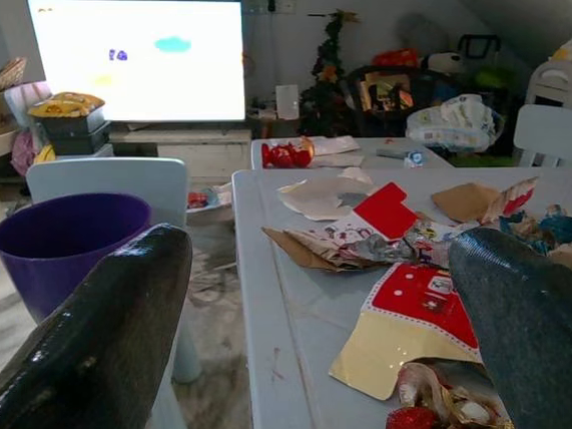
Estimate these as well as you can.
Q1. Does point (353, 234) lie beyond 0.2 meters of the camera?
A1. Yes

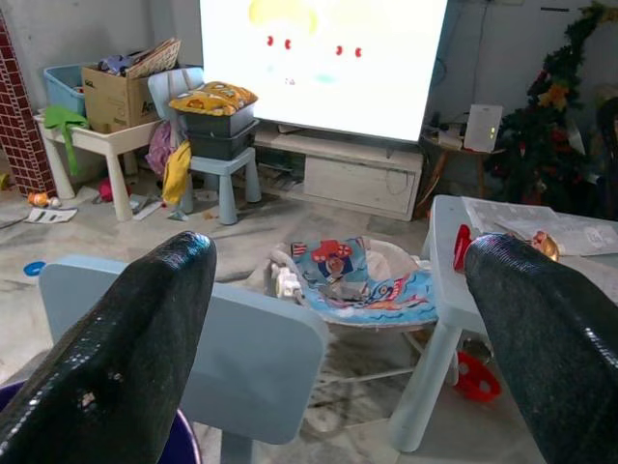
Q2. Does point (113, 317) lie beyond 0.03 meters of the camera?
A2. Yes

